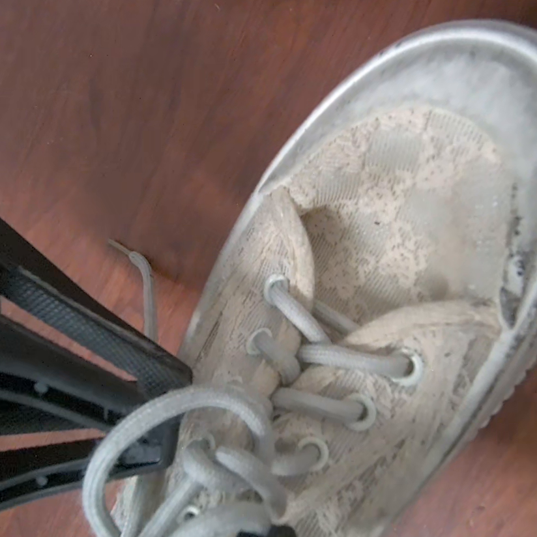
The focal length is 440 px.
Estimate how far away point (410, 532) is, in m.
0.148
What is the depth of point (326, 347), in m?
0.112
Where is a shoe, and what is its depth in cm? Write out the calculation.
Position in the image: (408, 255)
Edge pixels: (195, 313), (442, 464)
Size in the image = √((442 − 195)² + (464 − 313)²) = 289 px
True size ≈ 7.9 cm
Distance from the camera = focal length × true size / size in the image = 440 × 7.9 / 289 = 12.0 cm
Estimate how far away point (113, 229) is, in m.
0.219
